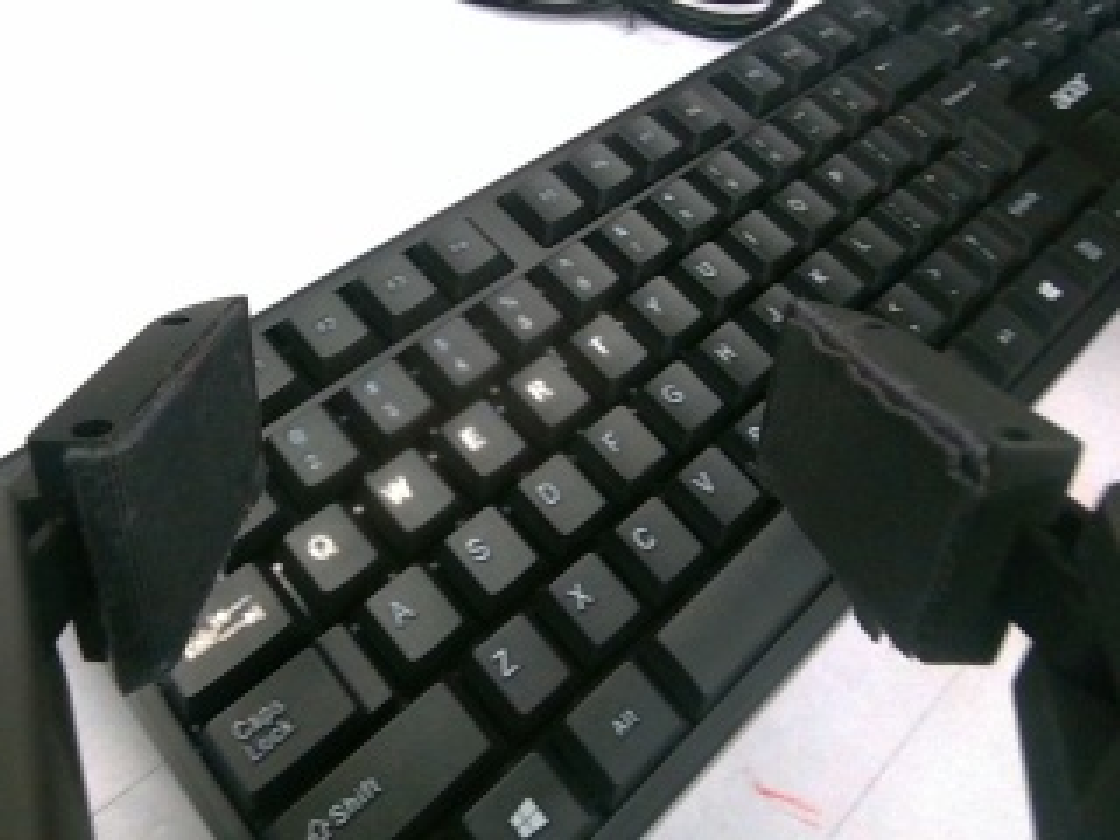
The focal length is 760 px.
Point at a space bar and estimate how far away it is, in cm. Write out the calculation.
Position in the image: (733, 621)
Edges: (707, 584), (768, 646)
Apparent span = sqrt((768 - 707)^2 + (646 - 584)^2) = 87 px
Physical span: about 1.6 cm
Depth = focal length * physical span / apparent span = 760 * 1.6 / 87 = 14.0 cm
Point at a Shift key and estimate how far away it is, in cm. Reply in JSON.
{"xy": [383, 792], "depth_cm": 12.5}
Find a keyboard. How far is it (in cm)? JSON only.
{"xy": [526, 596], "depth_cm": 14.7}
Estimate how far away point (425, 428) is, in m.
0.159
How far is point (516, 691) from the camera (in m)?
0.135
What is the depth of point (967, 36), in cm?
24.5
